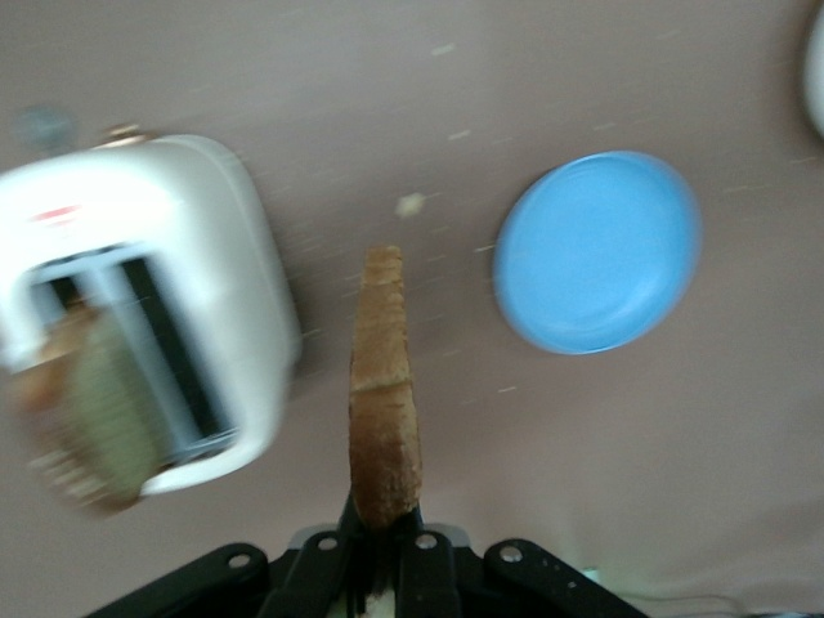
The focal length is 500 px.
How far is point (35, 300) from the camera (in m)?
0.285
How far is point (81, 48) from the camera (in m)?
0.376
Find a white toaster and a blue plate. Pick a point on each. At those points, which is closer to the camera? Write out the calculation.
White toaster: pixel (149, 228), depth ~ 27.8 cm
Blue plate: pixel (599, 245), depth ~ 49.4 cm
Depths: 27.8 < 49.4
Closer to the camera: white toaster
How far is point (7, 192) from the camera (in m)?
0.262
